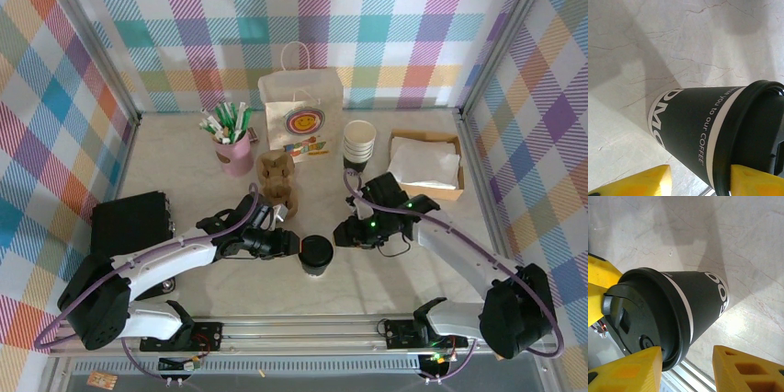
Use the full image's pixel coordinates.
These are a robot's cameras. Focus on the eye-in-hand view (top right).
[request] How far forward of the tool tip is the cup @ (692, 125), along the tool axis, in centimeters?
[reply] 2.7 cm.
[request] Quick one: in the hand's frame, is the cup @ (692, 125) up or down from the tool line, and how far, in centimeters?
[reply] 1.4 cm up.
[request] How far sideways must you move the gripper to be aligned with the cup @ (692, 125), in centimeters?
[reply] 0.5 cm left.
